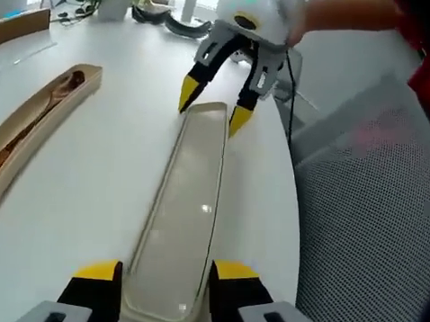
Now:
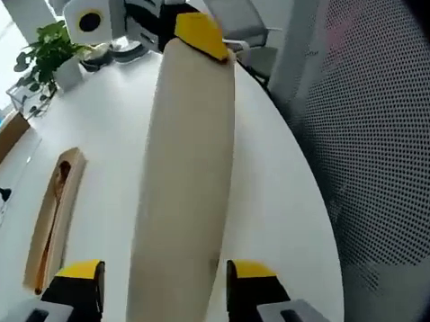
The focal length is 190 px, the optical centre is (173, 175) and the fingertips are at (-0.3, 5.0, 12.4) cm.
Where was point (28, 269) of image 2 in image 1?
out of view
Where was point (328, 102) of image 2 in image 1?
[333, 181]
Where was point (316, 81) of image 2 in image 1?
[331, 159]
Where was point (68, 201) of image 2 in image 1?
[63, 111]
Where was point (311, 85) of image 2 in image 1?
[325, 160]
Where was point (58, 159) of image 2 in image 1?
[74, 67]
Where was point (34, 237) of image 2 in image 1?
[2, 127]
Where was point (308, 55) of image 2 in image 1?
[330, 143]
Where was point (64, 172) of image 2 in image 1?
[74, 80]
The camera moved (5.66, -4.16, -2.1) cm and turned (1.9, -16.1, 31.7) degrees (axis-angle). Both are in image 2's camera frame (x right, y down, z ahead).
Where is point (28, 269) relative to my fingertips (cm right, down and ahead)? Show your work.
In image 1: out of view, so can't triangulate
Depth by eye ≈ 17.2 cm
Right of the camera ≈ -19.0 cm
Down from the camera ≈ 12.4 cm
From the fingertips = (right, down, depth) - fingertips = (-19.0, 12.4, 17.2) - (-0.3, 5.0, 12.4) = (-18.7, 7.4, 4.8) cm
If I closed now, would that point be between the fingertips? no
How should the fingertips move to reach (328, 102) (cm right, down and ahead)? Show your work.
In image 1: (333, 181)
Lens distortion: too large to triangulate
Depth by eye ≈ 14.4 cm
Right of the camera ≈ 17.0 cm
Down from the camera ≈ -8.0 cm
From the fingertips = (right, down, depth) - fingertips = (17.0, -8.0, 14.4) - (-0.3, 5.0, 12.4) = (17.3, -13.0, 2.0) cm
If I closed now, would that point be between the fingertips? no
